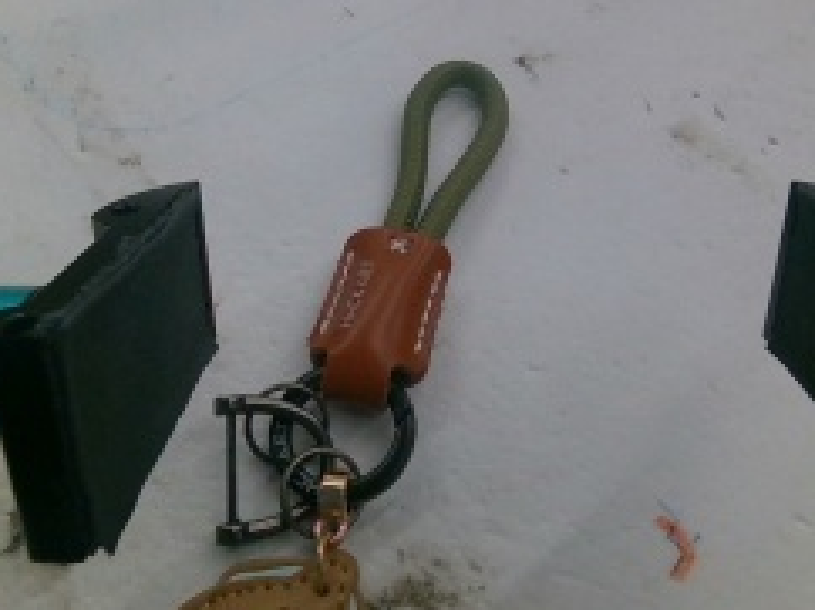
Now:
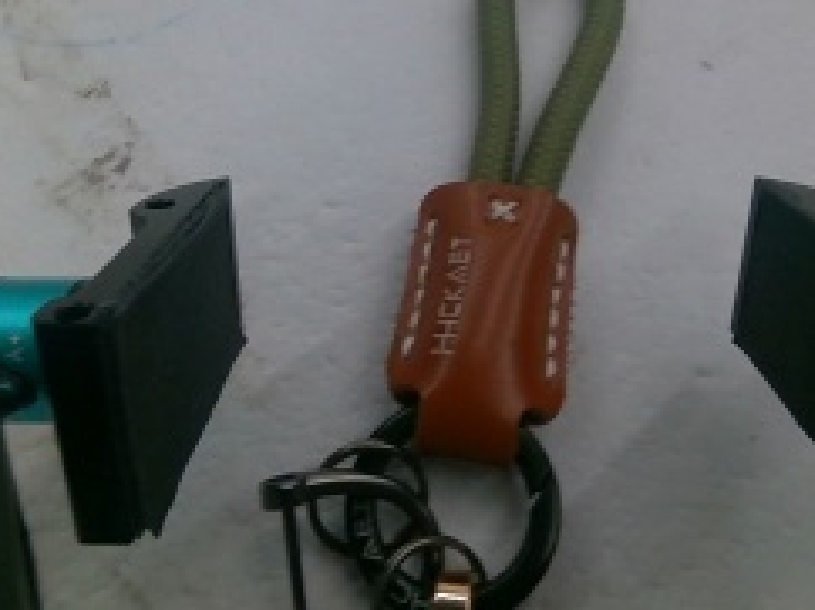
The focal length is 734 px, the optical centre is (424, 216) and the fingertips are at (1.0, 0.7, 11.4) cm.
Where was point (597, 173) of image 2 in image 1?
[476, 236]
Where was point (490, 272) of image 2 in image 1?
[384, 283]
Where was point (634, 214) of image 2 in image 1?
[499, 263]
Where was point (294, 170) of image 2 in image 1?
[264, 221]
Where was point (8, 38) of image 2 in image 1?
[73, 123]
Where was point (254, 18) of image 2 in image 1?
[247, 121]
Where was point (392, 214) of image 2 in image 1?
[328, 252]
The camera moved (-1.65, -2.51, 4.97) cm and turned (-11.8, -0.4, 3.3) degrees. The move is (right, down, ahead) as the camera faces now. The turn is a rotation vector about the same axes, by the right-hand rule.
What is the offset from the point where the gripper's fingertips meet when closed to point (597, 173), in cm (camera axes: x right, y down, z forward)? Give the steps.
Match in image 1: (476, 236)
Lens distortion: small
Without the rotation = (476, 236) rotated by (11.8, 0.4, -3.3) degrees = (479, 80)
Disparity in x = 479 - 597 = -118 px
Pixels from centre = 479 - 424 = 55 px
Depth = (focal length * move right - pixels from centre * move ahead) / disparity = (734 * (-1.65) - 55 * 4.97) / (-118) = (-1211.1 - 273.35) / (-118) = -1484.45 / (-118) = 12.6 cm
Right of the camera = (x - centre x) * depth / focal length = (597 - 424) * 12.6 / 734 = 3.0 cm
Down from the camera = (y - centre y) * depth / focal length = (173 - 216) * 12.6 / 734 = -0.7 cm
Offset = (right, down, depth) - fingertips = (3.0, -0.7, 12.6) - (1.0, 0.7, 11.4) = (2.0, -1.4, 1.2) cm
Is that point where the fingertips would close? no
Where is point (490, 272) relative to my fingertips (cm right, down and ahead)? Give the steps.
Match in image 1: (384, 283)
Lens distortion: small
Without the rotation = (384, 283) rotated by (11.8, 0.4, -3.3) degrees = (389, 133)
Disparity in y = 133 - 272 = -139 px
Pixels from centre = 133 - 216 = -83 px
Depth = (focal length * move down - pixels from centre * move ahead) / disparity = (734 * (-2.51) - (-83) * 4.97) / (-139) = (-1842.34 - (-412.51)) / (-139) = -1429.83 / (-139) = 10.3 cm
Right of the camera = (x - centre x) * depth / focal length = (490 - 424) * 10.3 / 734 = 0.9 cm
Down from the camera = (y - centre y) * depth / focal length = (272 - 216) * 10.3 / 734 = 0.8 cm
Offset = (right, down, depth) - fingertips = (0.9, 0.8, 10.3) - (1.0, 0.7, 11.4) = (-0.1, 0.1, -1.1) cm
Is that point where the fingertips would close? yes
